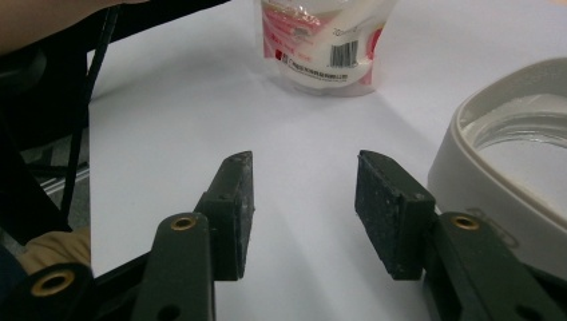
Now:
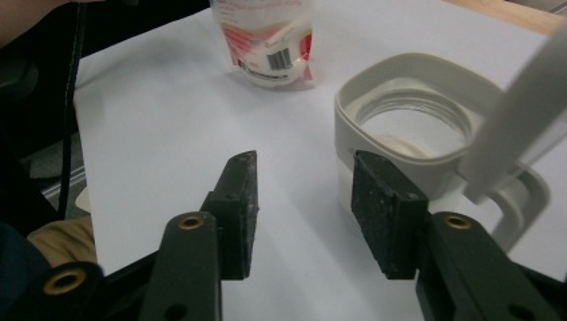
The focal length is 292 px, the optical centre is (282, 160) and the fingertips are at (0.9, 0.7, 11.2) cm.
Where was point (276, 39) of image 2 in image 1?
[350, 26]
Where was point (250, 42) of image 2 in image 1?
[310, 27]
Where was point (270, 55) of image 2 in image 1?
[337, 46]
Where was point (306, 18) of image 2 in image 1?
[388, 6]
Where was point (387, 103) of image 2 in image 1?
[509, 131]
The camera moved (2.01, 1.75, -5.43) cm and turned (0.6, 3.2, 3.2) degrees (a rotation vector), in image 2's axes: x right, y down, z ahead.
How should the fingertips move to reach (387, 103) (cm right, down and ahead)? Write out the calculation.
Same point in image 1: (509, 131)
Lens distortion: small
Corrected for the turn = (509, 131) rotated by (-0.6, -3.2, -3.2) degrees = (482, 124)
Parallax in x = 482 - 387 = 95 px
Pixels from centre = 482 - 282 = 200 px
Depth = (focal length * move right - pixels from centre * move ahead) / parallax = (292 * 2.01 - 200 * (-5.43)) / 95 = (586.92 - (-1086)) / 95 = 1672.92 / 95 = 17.6 cm
Right of the camera = (x - centre x) * depth / focal length = (387 - 282) * 17.6 / 292 = 6.3 cm
Down from the camera = (y - centre y) * depth / focal length = (103 - 160) * 17.6 / 292 = -3.4 cm
From the fingertips = (right, down, depth) - fingertips = (6.3, -3.4, 17.6) - (0.9, 0.7, 11.2) = (5.4, -4.1, 6.4) cm
Between the fingers? no
